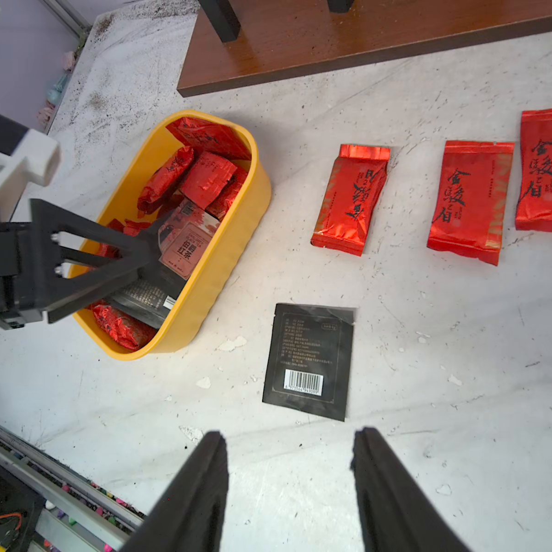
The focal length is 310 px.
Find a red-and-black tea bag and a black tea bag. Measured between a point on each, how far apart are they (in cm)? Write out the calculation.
Red-and-black tea bag: pixel (359, 175), depth ≈ 30.5 cm
Black tea bag: pixel (313, 332), depth ≈ 29.1 cm
Difference in the image plane ≈ 14.8 cm
Depth difference = 30.5 - 29.1 = 1.4 cm
Total distance = √(difference in the image plane² + depth difference²) = √(14.8² + 1.4²) = 14.9 cm
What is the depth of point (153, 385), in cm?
34.4
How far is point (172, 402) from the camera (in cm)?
32.9
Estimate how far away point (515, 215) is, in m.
0.261
